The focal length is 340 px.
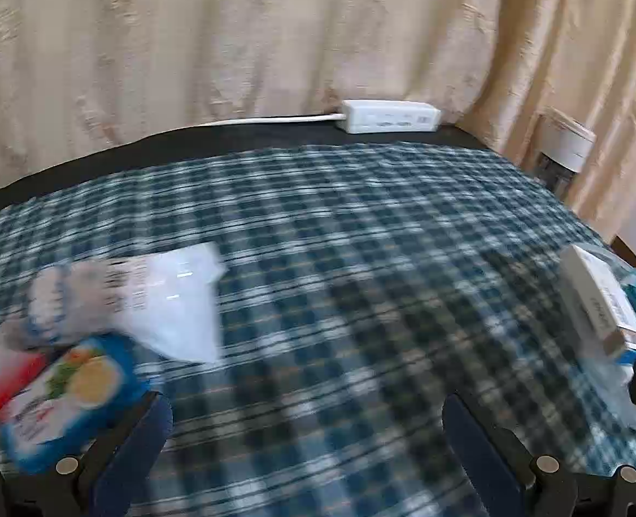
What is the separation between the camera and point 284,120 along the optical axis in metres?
0.435

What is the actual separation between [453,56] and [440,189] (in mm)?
284

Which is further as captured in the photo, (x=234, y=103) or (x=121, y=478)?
(x=234, y=103)

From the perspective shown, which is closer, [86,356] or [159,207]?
[86,356]

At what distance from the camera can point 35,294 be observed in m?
0.140

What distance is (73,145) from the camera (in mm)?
336

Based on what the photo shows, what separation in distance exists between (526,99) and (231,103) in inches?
21.59

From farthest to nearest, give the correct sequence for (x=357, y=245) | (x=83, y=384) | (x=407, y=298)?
(x=357, y=245) → (x=407, y=298) → (x=83, y=384)

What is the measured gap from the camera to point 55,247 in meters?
0.230

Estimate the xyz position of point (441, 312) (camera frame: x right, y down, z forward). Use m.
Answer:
(0.087, 0.037, 0.223)

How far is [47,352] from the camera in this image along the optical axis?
0.458 feet

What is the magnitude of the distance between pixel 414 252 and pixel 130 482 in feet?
0.827

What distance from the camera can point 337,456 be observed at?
14.4 cm

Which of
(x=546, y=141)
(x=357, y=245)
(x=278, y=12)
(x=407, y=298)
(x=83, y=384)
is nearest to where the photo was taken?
(x=83, y=384)

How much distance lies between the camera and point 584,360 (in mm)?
185

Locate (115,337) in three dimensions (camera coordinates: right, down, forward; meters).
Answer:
(-0.114, 0.042, 0.160)

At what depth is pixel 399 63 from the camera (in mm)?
447

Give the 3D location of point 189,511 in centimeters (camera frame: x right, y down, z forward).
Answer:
(-5.9, 11.3, 11.2)

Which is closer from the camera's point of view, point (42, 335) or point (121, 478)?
point (121, 478)

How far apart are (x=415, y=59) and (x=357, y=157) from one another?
225 millimetres

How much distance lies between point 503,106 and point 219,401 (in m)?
0.623

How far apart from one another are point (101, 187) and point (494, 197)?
45.6cm

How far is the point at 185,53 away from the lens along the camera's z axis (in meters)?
0.324
